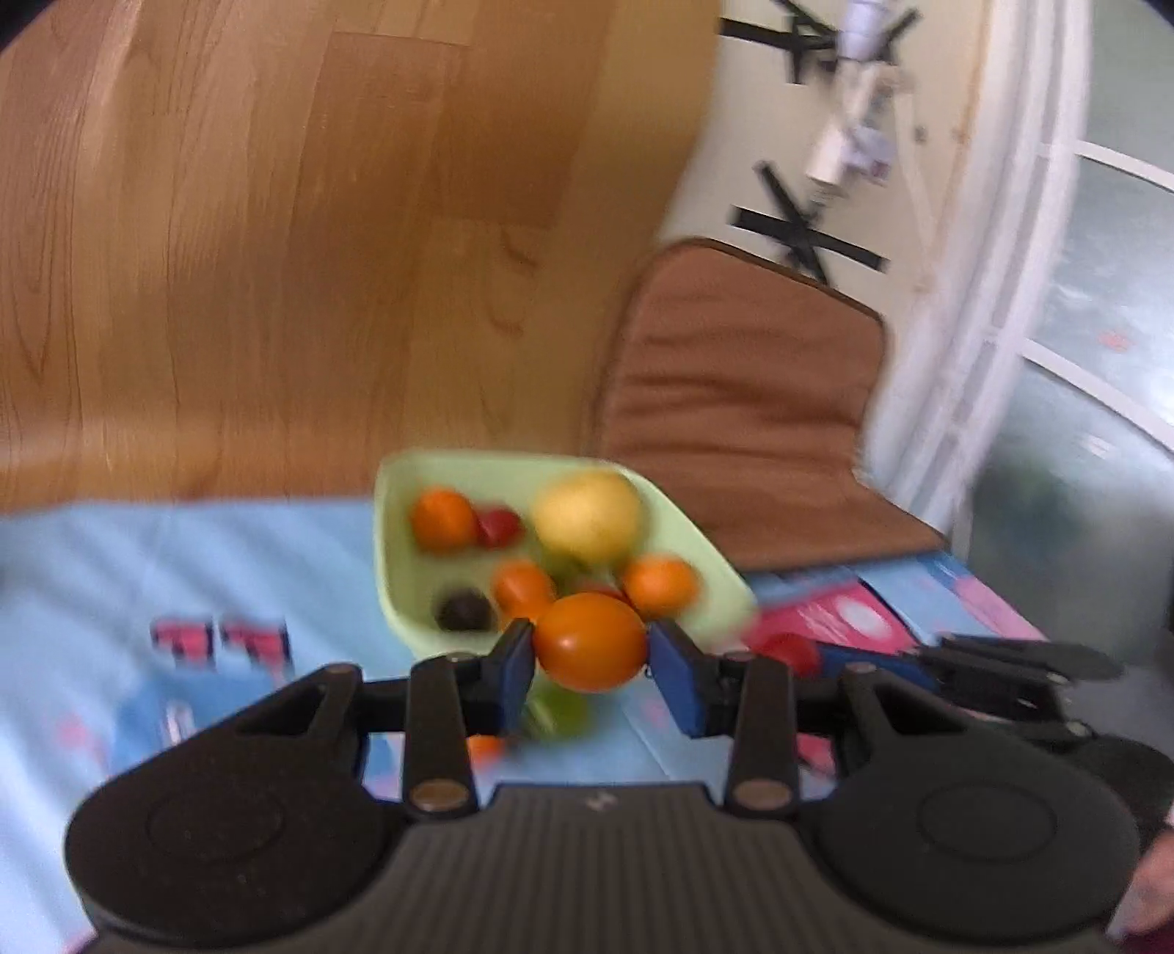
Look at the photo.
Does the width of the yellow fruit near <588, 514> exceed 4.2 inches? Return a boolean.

false

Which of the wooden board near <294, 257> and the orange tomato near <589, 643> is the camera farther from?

That's the wooden board.

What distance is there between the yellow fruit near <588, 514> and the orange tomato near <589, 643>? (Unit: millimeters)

Somewhere around 166 millimeters.

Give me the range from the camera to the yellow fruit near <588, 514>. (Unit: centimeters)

I'd say 30.5 centimeters.

